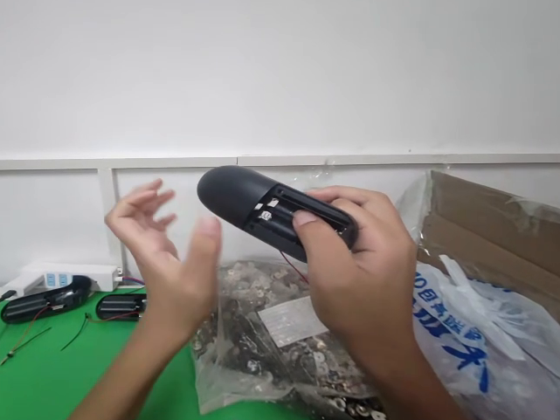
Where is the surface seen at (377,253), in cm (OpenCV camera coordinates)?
(5.5, 3.3, 19.9)

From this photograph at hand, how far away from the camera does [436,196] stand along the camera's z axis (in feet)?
2.03

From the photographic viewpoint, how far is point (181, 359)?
416 millimetres

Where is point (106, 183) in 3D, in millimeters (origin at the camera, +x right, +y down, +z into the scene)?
(-286, -54, 406)

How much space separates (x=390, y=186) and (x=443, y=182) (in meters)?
0.08

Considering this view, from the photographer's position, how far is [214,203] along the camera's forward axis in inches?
8.88

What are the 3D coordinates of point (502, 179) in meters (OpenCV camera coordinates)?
(0.391, -0.084, 0.641)

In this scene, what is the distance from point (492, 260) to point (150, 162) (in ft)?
1.86

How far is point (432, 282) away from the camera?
19.07 inches

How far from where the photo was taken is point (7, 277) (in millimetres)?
478

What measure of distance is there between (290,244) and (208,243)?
5.7 cm

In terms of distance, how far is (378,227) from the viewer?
206 mm

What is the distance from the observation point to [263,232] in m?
0.21

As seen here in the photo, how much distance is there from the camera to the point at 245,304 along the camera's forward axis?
45.8cm

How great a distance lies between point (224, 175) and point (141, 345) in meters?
0.19

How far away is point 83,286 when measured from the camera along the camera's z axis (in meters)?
0.45
